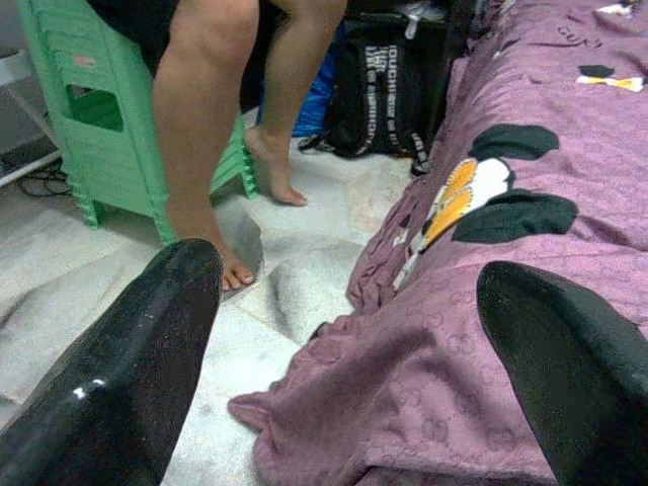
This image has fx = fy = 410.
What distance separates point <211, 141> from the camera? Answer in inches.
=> It's roughly 25.9 inches from the lens.
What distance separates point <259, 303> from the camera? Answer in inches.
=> It's roughly 33.2 inches from the lens.
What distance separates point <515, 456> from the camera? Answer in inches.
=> It's roughly 8.3 inches from the lens.
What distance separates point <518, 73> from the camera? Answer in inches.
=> It's roughly 26.0 inches from the lens.
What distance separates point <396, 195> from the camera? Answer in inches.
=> It's roughly 44.6 inches from the lens.
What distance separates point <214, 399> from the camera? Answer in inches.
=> It's roughly 27.0 inches from the lens.
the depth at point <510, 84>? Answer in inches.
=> Maybe 24.5 inches.
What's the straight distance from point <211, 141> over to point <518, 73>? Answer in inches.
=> About 19.8 inches apart.
